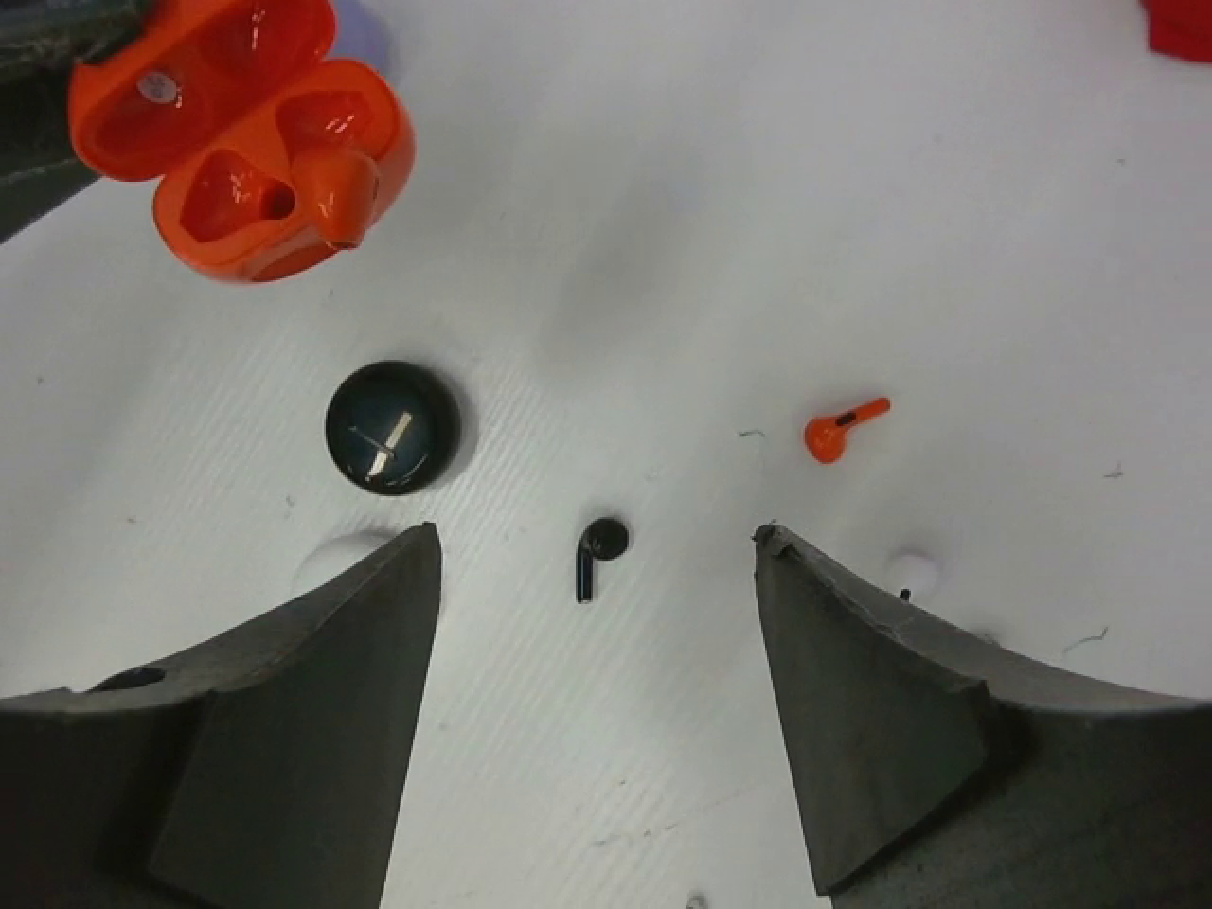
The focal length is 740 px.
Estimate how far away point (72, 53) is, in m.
0.109
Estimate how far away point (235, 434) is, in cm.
28.6
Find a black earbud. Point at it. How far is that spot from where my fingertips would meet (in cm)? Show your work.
Where the fingertips would meet: at (596, 540), depth ≈ 14.9 cm
Black earbud: at (608, 538), depth ≈ 26.5 cm
Forward = object depth - fingertip depth = 26.5 - 14.9 = 11.6 cm
Right of the fingertips ≈ 0.3 cm
Down from the fingertips ≈ 1.2 cm
Total distance = √(forward² + right² + down²) = √(11.6² + 0.3² + 1.2²) = 11.7 cm
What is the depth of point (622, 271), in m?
0.270
